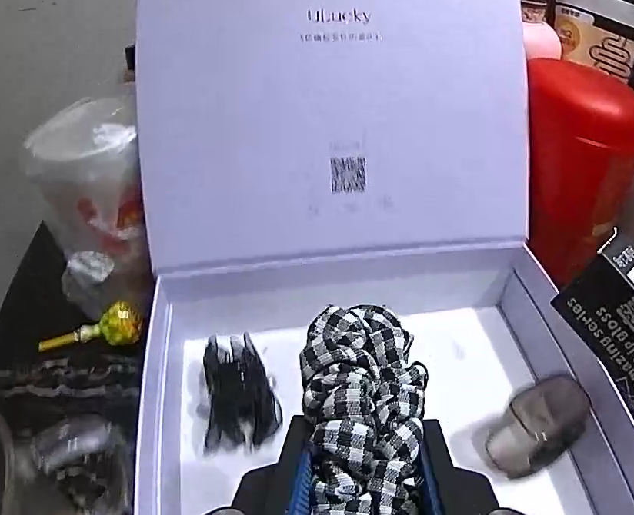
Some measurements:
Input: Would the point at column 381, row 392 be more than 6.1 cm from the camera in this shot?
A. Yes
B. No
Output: A
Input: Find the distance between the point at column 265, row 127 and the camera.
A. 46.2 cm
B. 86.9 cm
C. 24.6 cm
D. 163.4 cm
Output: C
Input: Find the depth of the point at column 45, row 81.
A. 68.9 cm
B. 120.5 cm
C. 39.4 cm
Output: C
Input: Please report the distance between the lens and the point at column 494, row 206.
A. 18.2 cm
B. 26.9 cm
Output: B
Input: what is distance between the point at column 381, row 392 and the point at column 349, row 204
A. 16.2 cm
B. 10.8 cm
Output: A
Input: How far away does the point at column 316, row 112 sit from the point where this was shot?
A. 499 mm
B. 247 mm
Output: B
